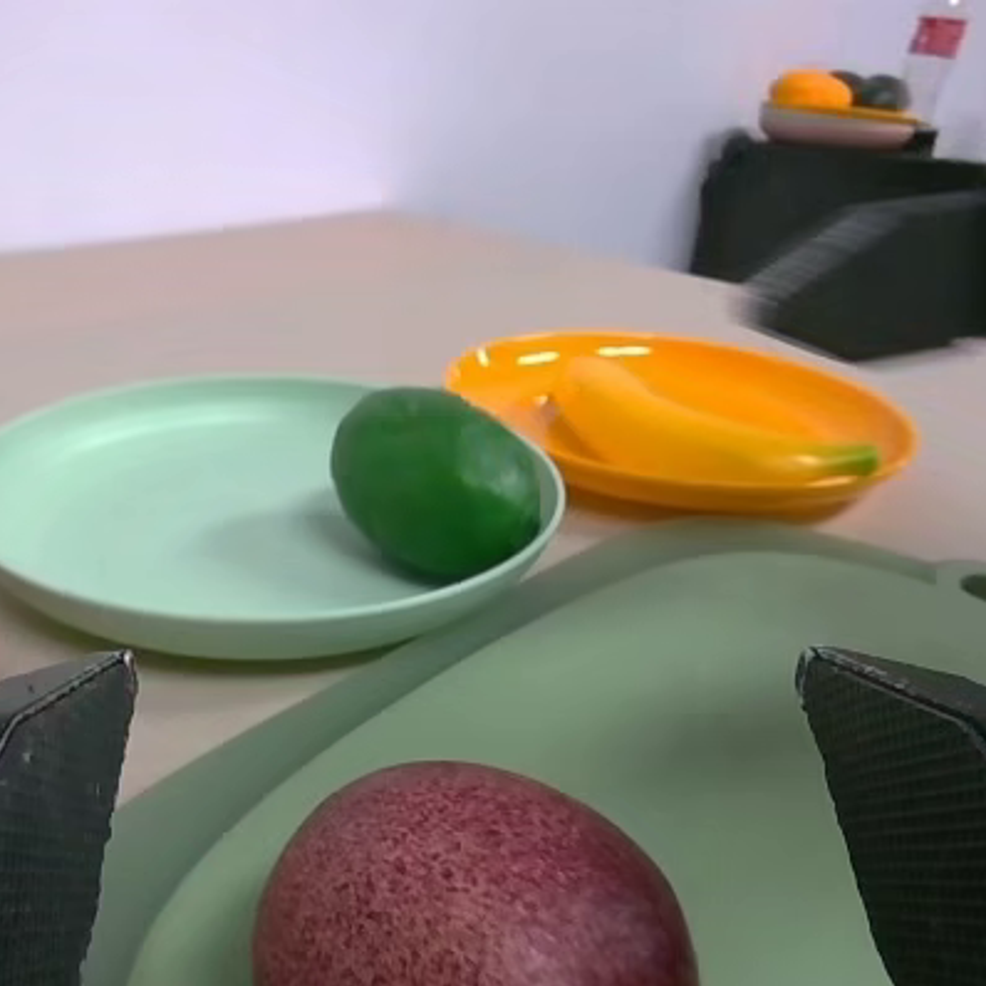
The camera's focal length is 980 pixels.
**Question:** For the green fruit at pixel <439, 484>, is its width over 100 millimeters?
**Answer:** no

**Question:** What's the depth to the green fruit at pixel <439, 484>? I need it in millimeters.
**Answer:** 290 millimeters

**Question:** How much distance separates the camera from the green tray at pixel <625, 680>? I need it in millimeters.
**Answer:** 261 millimeters

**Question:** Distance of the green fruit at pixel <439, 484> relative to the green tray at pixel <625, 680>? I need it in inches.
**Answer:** 3.1 inches

